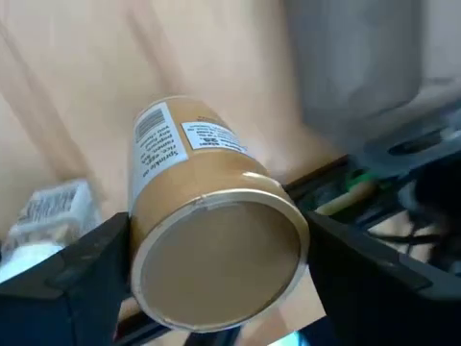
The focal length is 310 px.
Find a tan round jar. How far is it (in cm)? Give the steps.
Location: (220, 235)
Edges: (131, 215), (299, 212)
Size in pixels = sqrt((299 - 131)^2 + (215 - 212)^2) = 168 px
Real size ≈ 4.9 cm
Depth = focal length * real size / size in pixels = 310 * 4.9 / 168 = 9.0 cm
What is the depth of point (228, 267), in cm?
9.5
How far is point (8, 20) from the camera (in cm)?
20.2
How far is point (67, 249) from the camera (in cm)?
7.6
